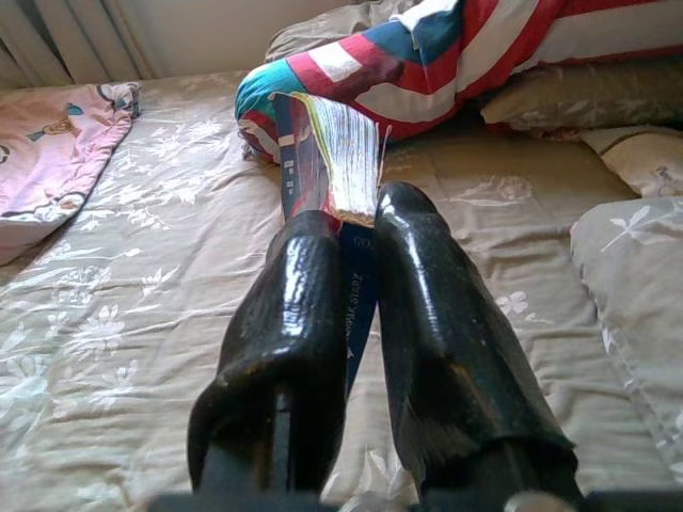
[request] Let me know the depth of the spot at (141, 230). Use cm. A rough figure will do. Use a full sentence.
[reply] The spot at (141, 230) appears at a camera distance of 74 centimetres.
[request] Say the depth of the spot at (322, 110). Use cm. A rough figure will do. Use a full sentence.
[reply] The spot at (322, 110) appears at a camera distance of 13 centimetres.
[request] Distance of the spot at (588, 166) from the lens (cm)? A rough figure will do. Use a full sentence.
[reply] In camera coordinates, the spot at (588, 166) has a depth of 73 centimetres.
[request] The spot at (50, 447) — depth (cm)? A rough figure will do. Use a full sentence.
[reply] The z-distance from the camera to the spot at (50, 447) is 46 centimetres.
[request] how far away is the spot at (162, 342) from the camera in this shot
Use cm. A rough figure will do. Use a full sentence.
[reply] The spot at (162, 342) is at a depth of 55 centimetres.
